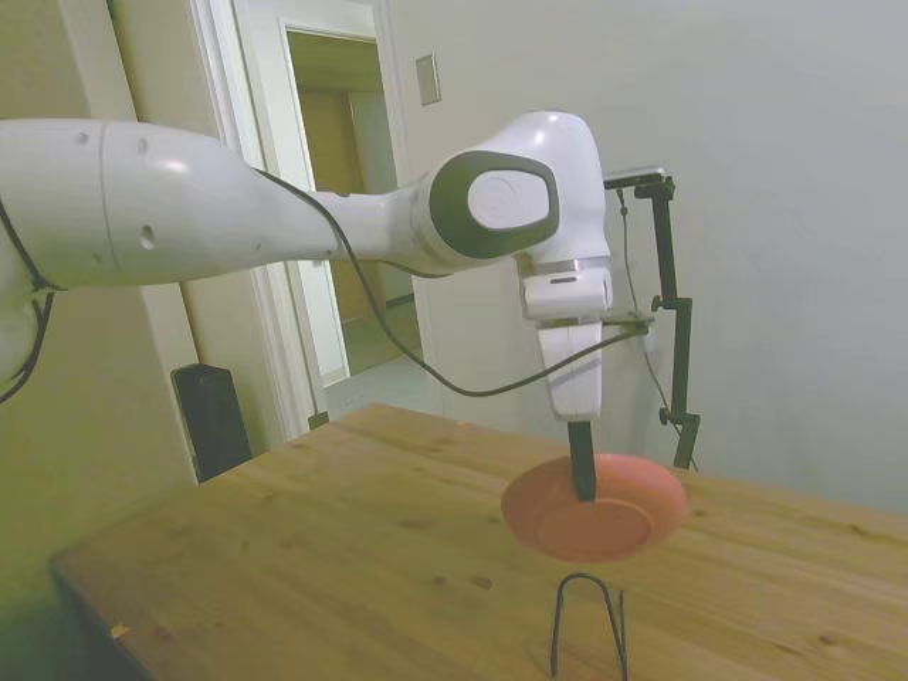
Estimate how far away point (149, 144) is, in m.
0.35
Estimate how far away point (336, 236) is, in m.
0.51
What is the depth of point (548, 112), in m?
0.47
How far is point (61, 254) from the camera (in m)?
0.34
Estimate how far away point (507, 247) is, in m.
0.44
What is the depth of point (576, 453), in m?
0.52
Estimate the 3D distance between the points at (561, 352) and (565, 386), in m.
0.03
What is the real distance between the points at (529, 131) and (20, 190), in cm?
35.4
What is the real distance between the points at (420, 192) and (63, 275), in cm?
25.6
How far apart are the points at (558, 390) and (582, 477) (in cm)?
13.7
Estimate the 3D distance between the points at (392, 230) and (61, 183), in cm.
26.4
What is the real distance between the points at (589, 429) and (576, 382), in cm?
10.1
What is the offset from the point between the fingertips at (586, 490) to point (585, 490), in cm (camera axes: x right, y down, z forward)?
-0.3, -0.2, -0.8
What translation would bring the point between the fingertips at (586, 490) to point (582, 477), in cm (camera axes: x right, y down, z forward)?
-0.7, -1.5, -1.1
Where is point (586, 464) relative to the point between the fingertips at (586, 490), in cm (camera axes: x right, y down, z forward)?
-0.4, -2.8, -1.6
